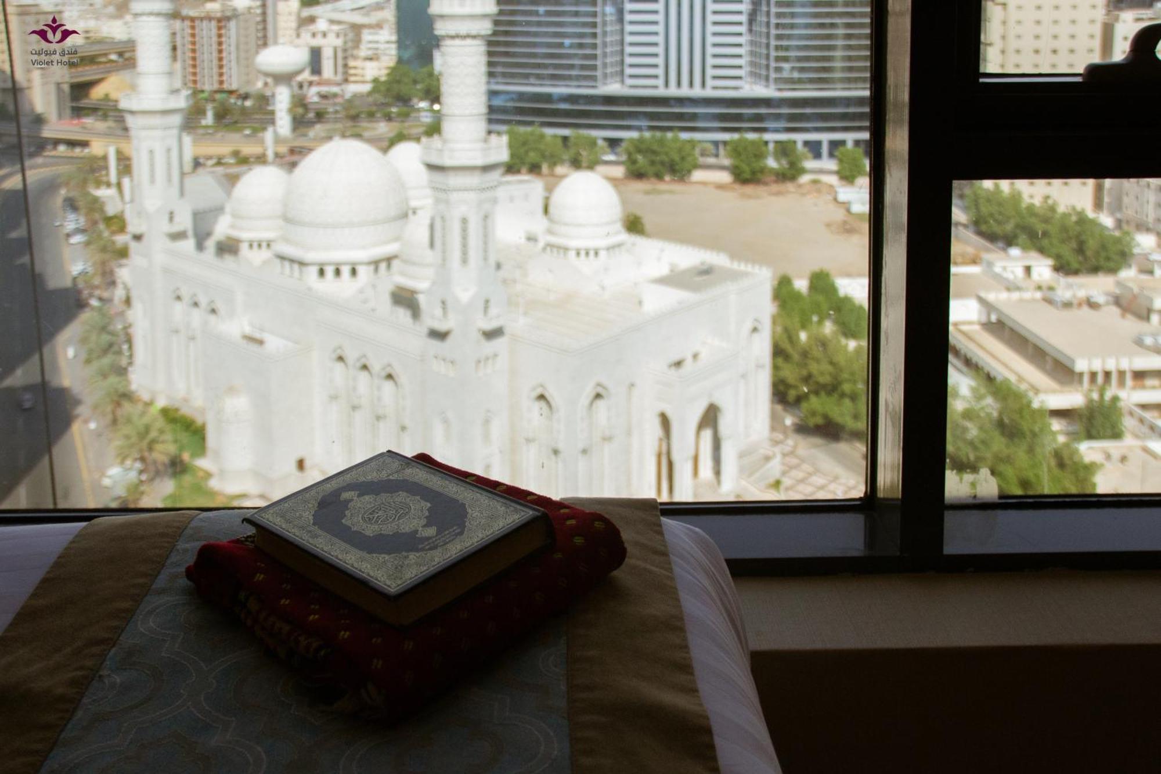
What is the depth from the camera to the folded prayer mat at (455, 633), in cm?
96.5
